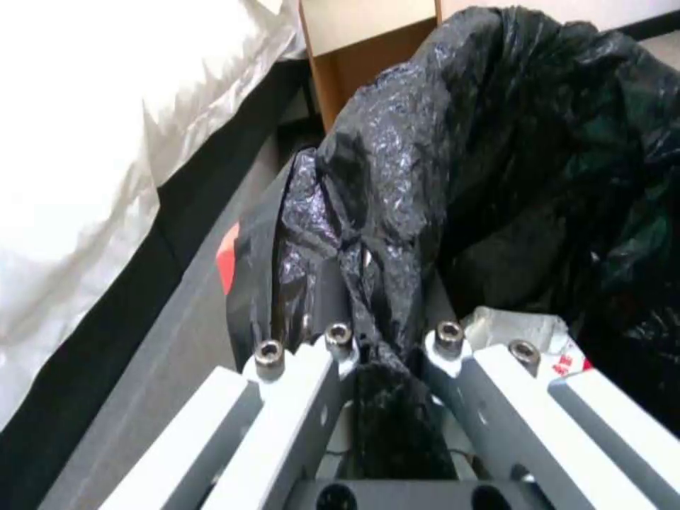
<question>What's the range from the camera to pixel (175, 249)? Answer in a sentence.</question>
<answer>The camera's distance to pixel (175, 249) comes out to 55.9 centimetres.</answer>
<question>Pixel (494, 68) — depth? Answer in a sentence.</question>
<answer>Measured from the camera, pixel (494, 68) is 14.9 centimetres away.</answer>
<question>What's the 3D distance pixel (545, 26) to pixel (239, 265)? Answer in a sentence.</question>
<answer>From pixel (545, 26) to pixel (239, 265) it is 15.3 centimetres.</answer>
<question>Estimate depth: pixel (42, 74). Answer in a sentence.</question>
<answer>Seen from the camera, pixel (42, 74) lies at a depth of 33.1 centimetres.</answer>
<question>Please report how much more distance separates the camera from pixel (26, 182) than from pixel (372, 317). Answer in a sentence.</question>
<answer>The additional distance from the camera to pixel (26, 182), beyond pixel (372, 317), is 20.9 centimetres.</answer>
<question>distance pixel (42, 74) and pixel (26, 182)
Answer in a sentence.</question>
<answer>Pixel (26, 182) lies at a distance from pixel (42, 74) of about 8.6 centimetres.</answer>
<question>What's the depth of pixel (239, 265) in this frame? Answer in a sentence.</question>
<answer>The range from the camera to pixel (239, 265) is 13.8 centimetres.</answer>
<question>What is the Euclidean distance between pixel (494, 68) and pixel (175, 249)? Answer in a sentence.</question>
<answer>The direct distance between pixel (494, 68) and pixel (175, 249) works out to 53.0 centimetres.</answer>
